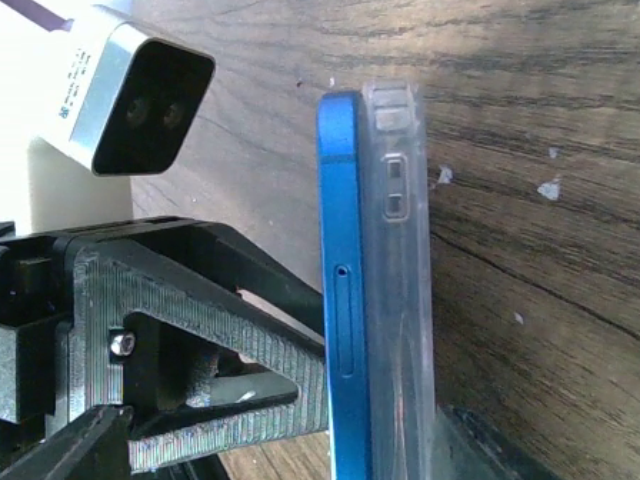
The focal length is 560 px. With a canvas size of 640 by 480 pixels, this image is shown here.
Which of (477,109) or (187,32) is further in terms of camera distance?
(187,32)

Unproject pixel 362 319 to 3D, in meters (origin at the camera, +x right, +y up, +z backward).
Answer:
(0.007, -0.014, -0.099)

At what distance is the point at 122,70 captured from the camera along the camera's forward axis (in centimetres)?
14.5

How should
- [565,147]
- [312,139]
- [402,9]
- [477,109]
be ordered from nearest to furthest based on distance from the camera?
[565,147] → [477,109] → [402,9] → [312,139]

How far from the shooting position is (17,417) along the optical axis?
0.462ft

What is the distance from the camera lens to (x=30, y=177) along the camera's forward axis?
16.3 centimetres

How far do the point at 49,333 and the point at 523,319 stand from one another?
122 millimetres

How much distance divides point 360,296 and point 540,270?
5.1cm

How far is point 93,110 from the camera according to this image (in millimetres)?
149

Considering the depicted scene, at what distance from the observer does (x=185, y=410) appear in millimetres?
155

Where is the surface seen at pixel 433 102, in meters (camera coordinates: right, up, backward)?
(0.031, 0.038, -0.157)

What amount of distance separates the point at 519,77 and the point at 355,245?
6.4cm

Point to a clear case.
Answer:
(402, 325)

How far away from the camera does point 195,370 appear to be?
7.09 inches

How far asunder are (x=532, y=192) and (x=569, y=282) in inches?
0.85

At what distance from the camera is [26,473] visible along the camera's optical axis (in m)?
0.064

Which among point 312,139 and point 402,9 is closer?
point 402,9

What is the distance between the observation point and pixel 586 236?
118 mm
